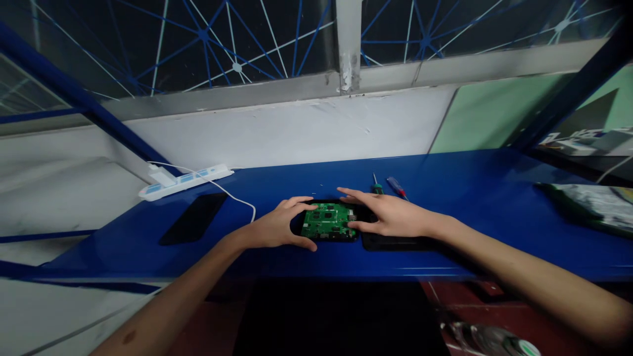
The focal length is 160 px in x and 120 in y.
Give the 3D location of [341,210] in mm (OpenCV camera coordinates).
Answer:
(37, 95, 319)

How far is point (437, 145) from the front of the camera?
1.622 feet

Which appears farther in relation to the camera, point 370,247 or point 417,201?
point 417,201

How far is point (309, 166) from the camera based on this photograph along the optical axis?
548 millimetres

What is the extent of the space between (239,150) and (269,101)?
0.222 m

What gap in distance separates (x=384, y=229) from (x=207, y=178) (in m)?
0.551

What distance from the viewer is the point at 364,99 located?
1.278 feet

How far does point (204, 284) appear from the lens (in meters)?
0.193

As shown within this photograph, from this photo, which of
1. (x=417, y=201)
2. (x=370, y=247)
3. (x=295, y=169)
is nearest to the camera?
(x=370, y=247)

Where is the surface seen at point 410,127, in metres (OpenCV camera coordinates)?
(0.253, -0.187, 0.448)

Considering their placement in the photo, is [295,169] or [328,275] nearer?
[328,275]

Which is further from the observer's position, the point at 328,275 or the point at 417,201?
the point at 417,201

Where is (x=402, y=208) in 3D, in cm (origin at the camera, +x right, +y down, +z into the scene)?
(11.9, 6.5, 23.3)

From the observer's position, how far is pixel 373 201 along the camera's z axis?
245 millimetres

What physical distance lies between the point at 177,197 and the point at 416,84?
2.707 feet

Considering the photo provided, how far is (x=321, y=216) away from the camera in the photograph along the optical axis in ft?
1.026

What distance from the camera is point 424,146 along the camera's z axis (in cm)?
49.9

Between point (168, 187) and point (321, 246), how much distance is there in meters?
0.511

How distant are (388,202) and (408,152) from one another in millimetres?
365

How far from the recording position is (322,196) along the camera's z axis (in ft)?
1.196

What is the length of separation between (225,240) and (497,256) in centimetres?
35.0

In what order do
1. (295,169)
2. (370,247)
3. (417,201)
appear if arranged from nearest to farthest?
(370,247)
(295,169)
(417,201)

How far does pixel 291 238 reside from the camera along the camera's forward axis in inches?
9.68
